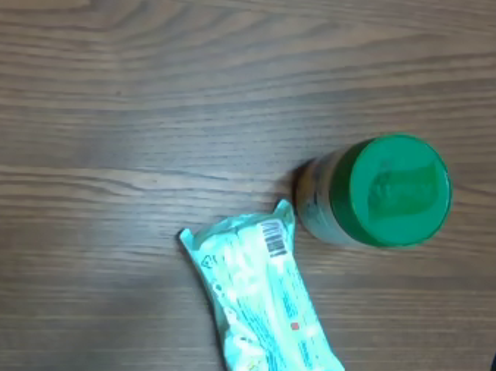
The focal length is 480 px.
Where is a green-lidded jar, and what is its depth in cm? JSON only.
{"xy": [374, 188], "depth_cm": 26.7}
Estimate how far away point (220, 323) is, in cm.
31.2
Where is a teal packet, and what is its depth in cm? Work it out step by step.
Position in the image: (281, 358)
Endpoints: (216, 322), (306, 293)
Span in the image = sqrt((306 - 216)^2 + (322 - 293)^2) = 95 px
Actual span ≈ 6.3 cm
Depth = focal length * actual span / span in the image = 480 * 6.3 / 95 = 31.8 cm
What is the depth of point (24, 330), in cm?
30.7
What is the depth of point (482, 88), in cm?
38.4
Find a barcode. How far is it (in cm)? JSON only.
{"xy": [270, 226], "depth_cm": 32.0}
